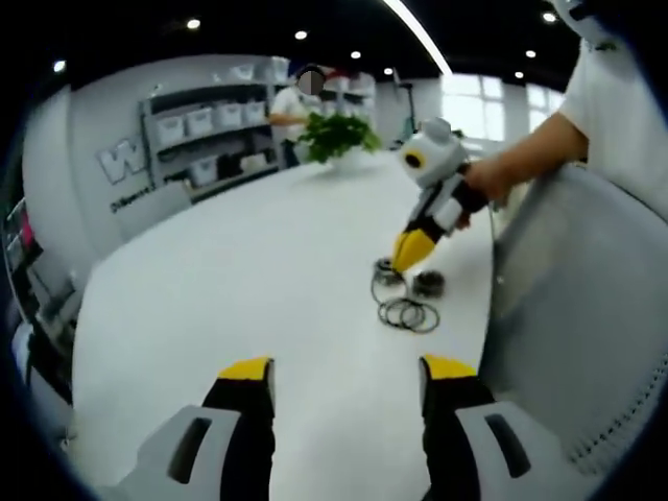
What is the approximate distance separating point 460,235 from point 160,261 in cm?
69.7

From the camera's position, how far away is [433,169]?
0.757 ft

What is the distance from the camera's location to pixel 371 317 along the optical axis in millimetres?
238

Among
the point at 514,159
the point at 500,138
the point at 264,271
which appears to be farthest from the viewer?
the point at 500,138

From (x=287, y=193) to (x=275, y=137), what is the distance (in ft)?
6.25

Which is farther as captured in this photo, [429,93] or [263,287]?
[429,93]

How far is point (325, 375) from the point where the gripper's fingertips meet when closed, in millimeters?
85

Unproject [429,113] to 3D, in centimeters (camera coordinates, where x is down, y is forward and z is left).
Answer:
(-324.8, 394.1, -198.3)

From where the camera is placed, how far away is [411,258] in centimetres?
22.2

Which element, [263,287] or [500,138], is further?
[500,138]

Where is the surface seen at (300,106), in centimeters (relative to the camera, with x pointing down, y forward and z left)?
(-113.8, 137.9, 31.0)

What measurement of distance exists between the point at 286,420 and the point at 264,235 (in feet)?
1.27

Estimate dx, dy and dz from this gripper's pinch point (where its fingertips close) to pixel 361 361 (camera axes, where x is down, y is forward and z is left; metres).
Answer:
(0.038, 0.075, -0.016)

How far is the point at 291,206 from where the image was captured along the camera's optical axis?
626 millimetres

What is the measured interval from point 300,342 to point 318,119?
924 mm

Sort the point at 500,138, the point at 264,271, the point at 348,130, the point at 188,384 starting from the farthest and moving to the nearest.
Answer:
the point at 500,138 > the point at 348,130 > the point at 264,271 > the point at 188,384

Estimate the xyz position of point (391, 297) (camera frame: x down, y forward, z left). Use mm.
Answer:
(48, 261, -61)

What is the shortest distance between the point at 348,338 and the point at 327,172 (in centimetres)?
97.7

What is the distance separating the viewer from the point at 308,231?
454mm

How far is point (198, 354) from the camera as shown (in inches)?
8.05

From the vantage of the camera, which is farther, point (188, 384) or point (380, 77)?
point (380, 77)

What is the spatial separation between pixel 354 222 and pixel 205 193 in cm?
243.6

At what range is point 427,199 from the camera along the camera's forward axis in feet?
0.85

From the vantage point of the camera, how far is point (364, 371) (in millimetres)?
182

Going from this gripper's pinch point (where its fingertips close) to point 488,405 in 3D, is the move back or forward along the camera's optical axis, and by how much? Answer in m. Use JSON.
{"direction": "back", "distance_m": 0.063}

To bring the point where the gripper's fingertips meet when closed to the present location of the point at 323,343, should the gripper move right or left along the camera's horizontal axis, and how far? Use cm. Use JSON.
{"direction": "left", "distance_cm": 2.2}

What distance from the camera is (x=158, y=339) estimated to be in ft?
0.72
